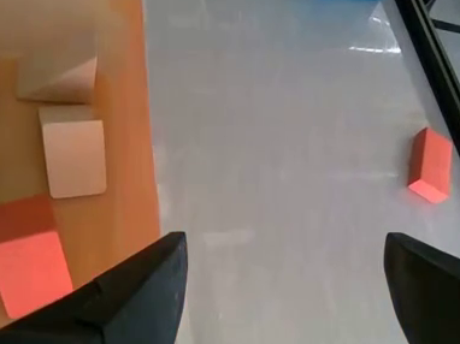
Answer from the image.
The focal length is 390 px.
**the red-orange block @ (429,166) broader than 7.9 centimetres**
No.

**So which is further, the orange tray @ (6,153) or the red-orange block @ (429,166)? Tell me briefly.**
the red-orange block

